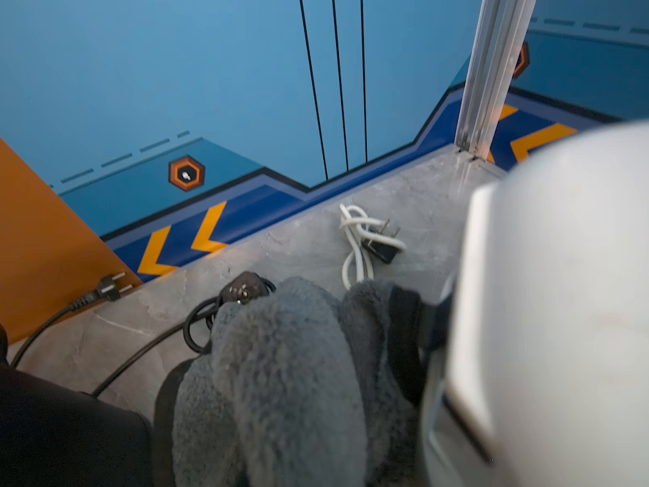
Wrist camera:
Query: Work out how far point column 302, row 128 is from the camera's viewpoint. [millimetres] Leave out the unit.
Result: 374
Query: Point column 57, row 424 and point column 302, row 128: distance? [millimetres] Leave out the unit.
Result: 363
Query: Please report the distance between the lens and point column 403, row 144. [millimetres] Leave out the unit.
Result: 475
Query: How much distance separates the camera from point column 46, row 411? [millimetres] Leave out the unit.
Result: 158
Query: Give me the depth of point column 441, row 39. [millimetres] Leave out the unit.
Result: 391
